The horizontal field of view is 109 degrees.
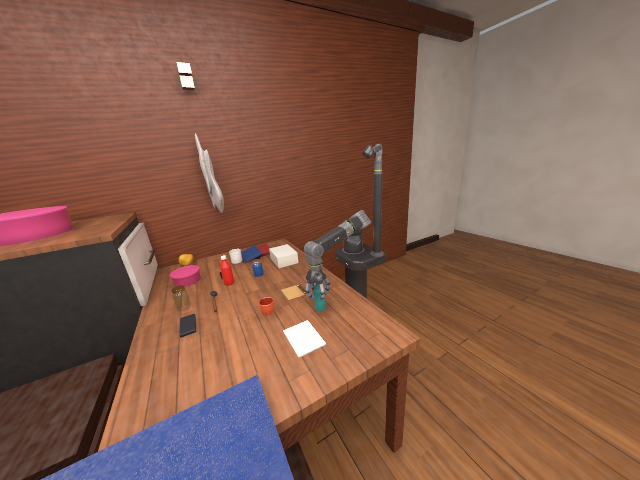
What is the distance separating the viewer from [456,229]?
4.382 meters

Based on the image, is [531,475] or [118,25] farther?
[118,25]

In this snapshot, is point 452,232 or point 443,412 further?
point 452,232

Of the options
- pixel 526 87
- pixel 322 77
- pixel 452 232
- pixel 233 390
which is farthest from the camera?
pixel 452 232

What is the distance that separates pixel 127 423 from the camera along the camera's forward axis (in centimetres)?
74.3

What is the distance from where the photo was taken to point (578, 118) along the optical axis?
2.747 m

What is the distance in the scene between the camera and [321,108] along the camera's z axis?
2.271 metres

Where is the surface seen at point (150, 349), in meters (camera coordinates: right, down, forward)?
(-0.764, 0.494, 1.040)

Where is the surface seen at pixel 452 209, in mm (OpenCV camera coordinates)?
(2314, -533, 4027)

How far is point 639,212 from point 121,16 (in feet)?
16.429

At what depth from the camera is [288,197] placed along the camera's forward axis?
235.2 centimetres

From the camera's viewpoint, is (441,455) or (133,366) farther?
(441,455)

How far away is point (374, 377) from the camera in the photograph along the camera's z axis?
0.931 metres

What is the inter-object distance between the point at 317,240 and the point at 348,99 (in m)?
1.952

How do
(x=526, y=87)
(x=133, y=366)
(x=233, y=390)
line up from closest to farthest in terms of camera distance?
(x=233, y=390)
(x=133, y=366)
(x=526, y=87)

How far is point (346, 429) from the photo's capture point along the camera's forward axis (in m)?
1.349

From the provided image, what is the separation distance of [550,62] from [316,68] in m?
3.014

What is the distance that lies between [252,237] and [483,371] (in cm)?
215.7

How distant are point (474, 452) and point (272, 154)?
2478 millimetres

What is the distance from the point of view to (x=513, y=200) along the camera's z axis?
3493mm

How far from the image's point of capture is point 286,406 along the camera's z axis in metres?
0.756

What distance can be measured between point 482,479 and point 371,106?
298.9 cm

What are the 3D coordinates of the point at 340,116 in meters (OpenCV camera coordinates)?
(0.213, -1.280, 2.391)
